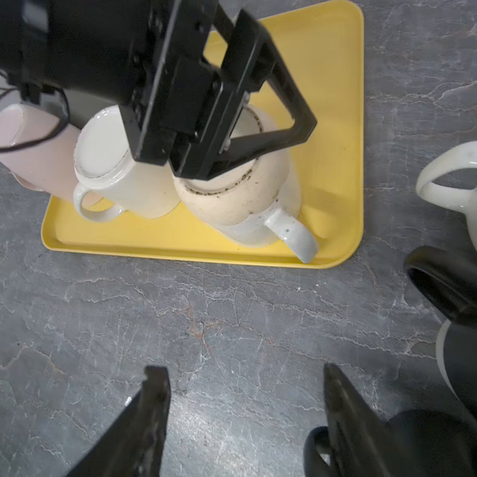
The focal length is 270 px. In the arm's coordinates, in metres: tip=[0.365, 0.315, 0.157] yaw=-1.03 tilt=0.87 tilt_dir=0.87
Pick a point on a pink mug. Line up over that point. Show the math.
Pink mug: pixel (44, 165)
Where the gripper would land: (304, 352)
Offset right in the picture ≈ -0.239 m
Offset up in the picture ≈ 0.168 m
Picture right, in the arm's axes = (cos(yaw), sin(yaw)) = (cos(-1.03), sin(-1.03)) = (0.515, -0.857)
Picture up, in the arm's axes = (-sin(yaw), cos(yaw)) = (0.857, 0.515)
Move = offset right × picture right + offset up × picture up = -0.239 × (0.515, -0.857) + 0.168 × (0.857, 0.515) = (0.021, 0.291) m
Target = tip + move = (0.365, 0.315) + (0.021, 0.291) = (0.386, 0.606) m
Distance to move = √(0.021² + 0.291²) = 0.292 m
Already lined up (within 0.02 m)? 0.292 ≥ 0.02, so no
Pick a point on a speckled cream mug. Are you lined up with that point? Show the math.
Speckled cream mug: pixel (234, 194)
Where the gripper would land: (304, 352)
Offset right in the picture ≈ -0.022 m
Offset up in the picture ≈ 0.092 m
Picture right, in the arm's axes = (cos(yaw), sin(yaw)) = (cos(-1.03), sin(-1.03)) = (0.515, -0.857)
Picture up, in the arm's axes = (-sin(yaw), cos(yaw)) = (0.857, 0.515)
Move = offset right × picture right + offset up × picture up = -0.022 × (0.515, -0.857) + 0.092 × (0.857, 0.515) = (0.068, 0.066) m
Target = tip + move = (0.365, 0.315) + (0.068, 0.066) = (0.433, 0.381) m
Distance to move = √(0.068² + 0.066²) = 0.095 m
Lined up (within 0.02 m)? 0.095 ≥ 0.02, so no
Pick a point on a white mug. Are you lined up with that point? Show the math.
White mug: pixel (110, 165)
Where the gripper would land: (304, 352)
Offset right in the picture ≈ -0.141 m
Offset up in the picture ≈ 0.143 m
Picture right, in the arm's axes = (cos(yaw), sin(yaw)) = (cos(-1.03), sin(-1.03)) = (0.515, -0.857)
Picture up, in the arm's axes = (-sin(yaw), cos(yaw)) = (0.857, 0.515)
Move = offset right × picture right + offset up × picture up = -0.141 × (0.515, -0.857) + 0.143 × (0.857, 0.515) = (0.050, 0.194) m
Target = tip + move = (0.365, 0.315) + (0.050, 0.194) = (0.415, 0.509) m
Distance to move = √(0.050² + 0.194²) = 0.200 m
Lined up (within 0.02 m)? 0.200 ≥ 0.02, so no
